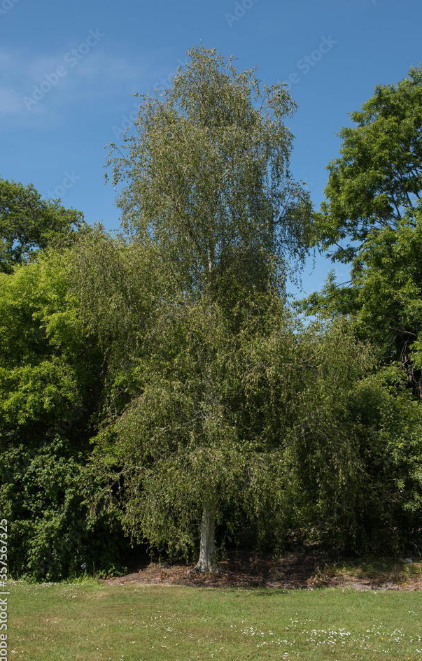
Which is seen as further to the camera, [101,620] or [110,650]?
[101,620]

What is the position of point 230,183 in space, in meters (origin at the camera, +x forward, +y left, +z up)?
(14.41, -0.54, 4.06)

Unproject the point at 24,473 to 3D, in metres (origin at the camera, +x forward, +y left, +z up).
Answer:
(13.78, 4.94, -3.79)

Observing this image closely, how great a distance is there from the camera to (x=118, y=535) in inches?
552

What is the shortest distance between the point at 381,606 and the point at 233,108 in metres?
13.1

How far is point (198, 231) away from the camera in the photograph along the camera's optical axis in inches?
558

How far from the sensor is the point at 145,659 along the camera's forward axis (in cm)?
697

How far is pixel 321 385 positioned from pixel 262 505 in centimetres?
329

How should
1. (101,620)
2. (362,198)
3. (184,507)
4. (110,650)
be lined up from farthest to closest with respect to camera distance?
(362,198) > (184,507) > (101,620) > (110,650)

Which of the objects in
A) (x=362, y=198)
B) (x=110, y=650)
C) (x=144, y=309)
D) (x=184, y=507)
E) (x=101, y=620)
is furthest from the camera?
(x=362, y=198)

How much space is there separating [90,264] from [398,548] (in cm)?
1126

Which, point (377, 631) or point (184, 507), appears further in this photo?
point (184, 507)

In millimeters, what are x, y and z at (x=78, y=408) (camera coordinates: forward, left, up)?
(15700, 3994, -2346)

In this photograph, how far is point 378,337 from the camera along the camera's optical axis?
19.2 metres

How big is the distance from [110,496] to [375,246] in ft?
42.4

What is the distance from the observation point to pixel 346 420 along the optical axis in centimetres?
1429

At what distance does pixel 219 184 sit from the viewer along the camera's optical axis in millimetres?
14090

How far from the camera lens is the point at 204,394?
40.5ft

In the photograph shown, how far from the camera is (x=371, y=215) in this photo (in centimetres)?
2093

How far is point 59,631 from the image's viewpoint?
8.34m

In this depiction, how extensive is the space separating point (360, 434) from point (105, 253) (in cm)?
850

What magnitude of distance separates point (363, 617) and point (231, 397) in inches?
210

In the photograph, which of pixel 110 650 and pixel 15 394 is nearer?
pixel 110 650
